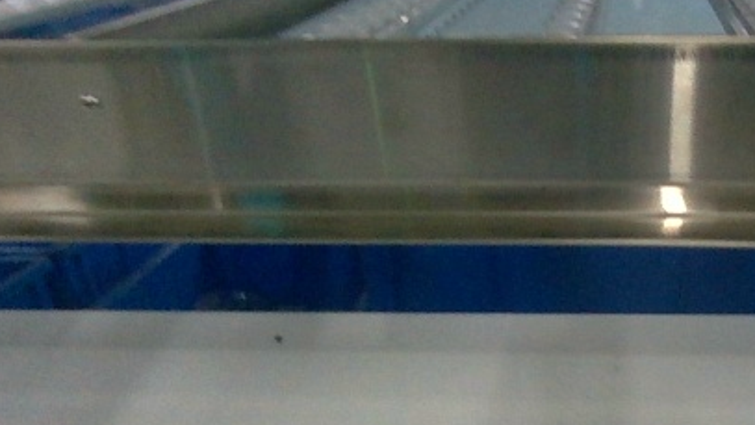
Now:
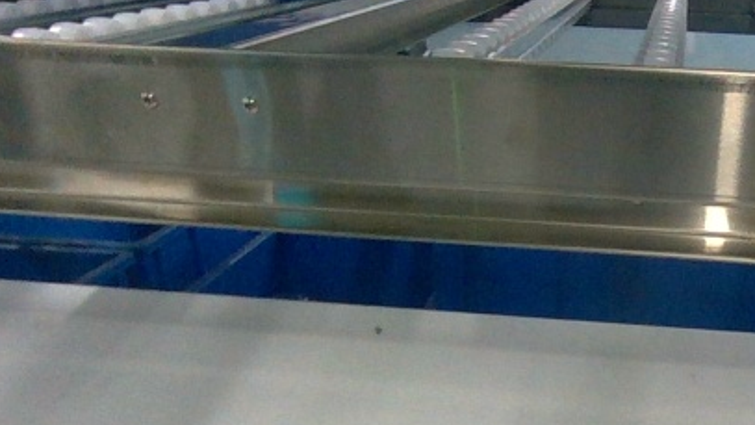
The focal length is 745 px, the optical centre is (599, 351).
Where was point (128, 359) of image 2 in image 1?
[4, 392]
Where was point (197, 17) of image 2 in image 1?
[72, 1]
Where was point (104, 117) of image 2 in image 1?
out of view
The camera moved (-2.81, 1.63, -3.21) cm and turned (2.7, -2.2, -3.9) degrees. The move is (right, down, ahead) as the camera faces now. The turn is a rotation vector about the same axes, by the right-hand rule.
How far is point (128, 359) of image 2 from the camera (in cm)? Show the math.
In image 1: (4, 392)
Lens distortion: small
Corrected for the turn = (4, 392) rotated by (-2.7, 2.2, 3.9) degrees = (46, 387)
Parallax in x = 46 − 128 = -82 px
Pixels from centre = 46 − 599 = -553 px
Depth = (focal length × move right − pixels from centre × move ahead) / parallax = (745 × (-2.81) − (-553) × (-3.21)) / (-82) = (-2093.45 − 1775.13) / (-82) = -3868.58 / (-82) = 47.2 cm
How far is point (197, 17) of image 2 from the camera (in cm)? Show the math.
In image 1: (72, 1)
Lens distortion: small
Corrected for the turn = (72, 1) rotated by (-2.7, 2.2, 3.9) degrees = (147, 19)
Parallax in x = 147 − 197 = -50 px
Pixels from centre = 147 − 599 = -452 px
Depth = (focal length × move right − pixels from centre × move ahead) / parallax = (745 × (-2.81) − (-452) × (-3.21)) / (-50) = (-2093.45 − 1450.92) / (-50) = -3544.37 / (-50) = 70.9 cm
